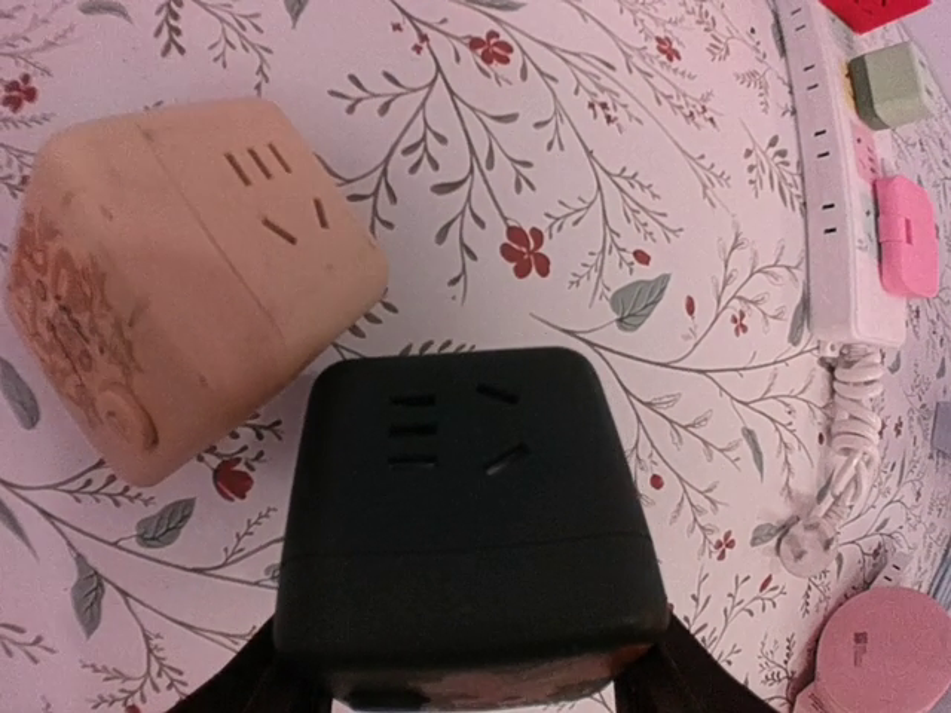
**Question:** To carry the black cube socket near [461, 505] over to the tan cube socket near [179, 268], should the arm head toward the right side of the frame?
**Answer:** no

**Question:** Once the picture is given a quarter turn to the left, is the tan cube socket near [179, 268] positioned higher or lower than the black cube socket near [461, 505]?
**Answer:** lower

